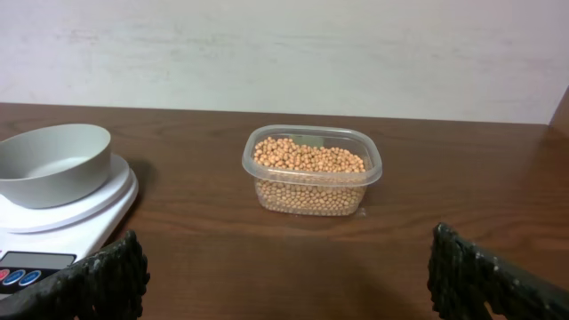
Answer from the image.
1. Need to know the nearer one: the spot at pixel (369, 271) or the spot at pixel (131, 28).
Should be the spot at pixel (369, 271).
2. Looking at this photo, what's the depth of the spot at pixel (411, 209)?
Maybe 37.0 cm.
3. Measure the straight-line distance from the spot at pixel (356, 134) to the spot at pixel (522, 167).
About 31.2 cm.
